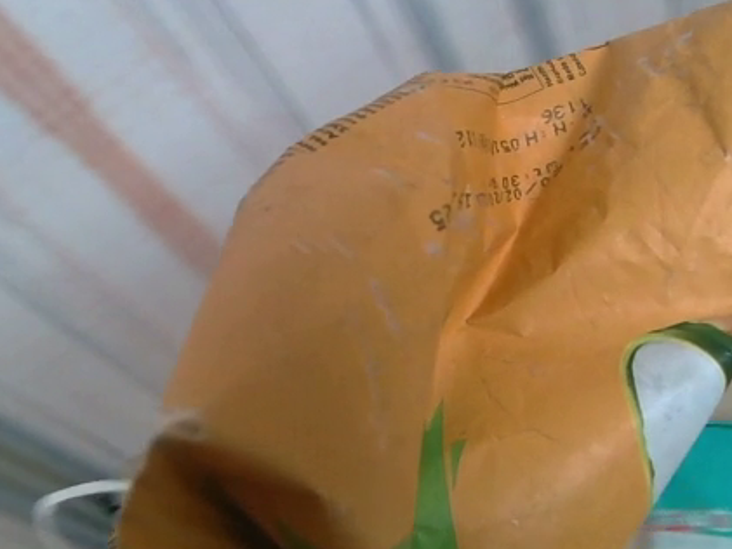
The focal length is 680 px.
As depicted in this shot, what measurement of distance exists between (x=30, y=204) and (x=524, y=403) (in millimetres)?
513

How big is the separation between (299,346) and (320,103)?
0.508 metres

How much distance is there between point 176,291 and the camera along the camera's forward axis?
0.621m

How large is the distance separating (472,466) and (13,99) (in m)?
0.481

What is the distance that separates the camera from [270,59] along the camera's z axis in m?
0.520

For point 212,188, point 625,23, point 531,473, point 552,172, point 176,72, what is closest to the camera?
point 531,473

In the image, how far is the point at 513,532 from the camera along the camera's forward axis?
9.1 cm

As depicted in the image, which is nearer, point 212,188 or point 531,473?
point 531,473

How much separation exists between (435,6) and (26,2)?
0.992 feet

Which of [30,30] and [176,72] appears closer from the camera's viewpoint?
[30,30]

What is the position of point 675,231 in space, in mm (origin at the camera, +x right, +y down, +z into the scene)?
(46, -6, 103)

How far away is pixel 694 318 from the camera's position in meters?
0.105

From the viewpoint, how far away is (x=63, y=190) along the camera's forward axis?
0.521 metres

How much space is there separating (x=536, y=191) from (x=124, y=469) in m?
0.738

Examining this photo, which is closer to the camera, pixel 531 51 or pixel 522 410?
pixel 522 410

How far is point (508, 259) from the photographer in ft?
0.362

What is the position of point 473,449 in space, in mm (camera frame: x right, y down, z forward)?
(15, 24, 94)

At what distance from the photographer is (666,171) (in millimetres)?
104

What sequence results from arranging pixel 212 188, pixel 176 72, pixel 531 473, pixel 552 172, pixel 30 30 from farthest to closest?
pixel 212 188 > pixel 176 72 > pixel 30 30 > pixel 552 172 > pixel 531 473

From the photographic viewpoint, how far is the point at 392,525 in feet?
0.234

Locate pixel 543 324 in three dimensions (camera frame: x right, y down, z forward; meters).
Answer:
(0.026, 0.007, 0.103)

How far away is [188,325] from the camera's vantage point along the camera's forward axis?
651 mm
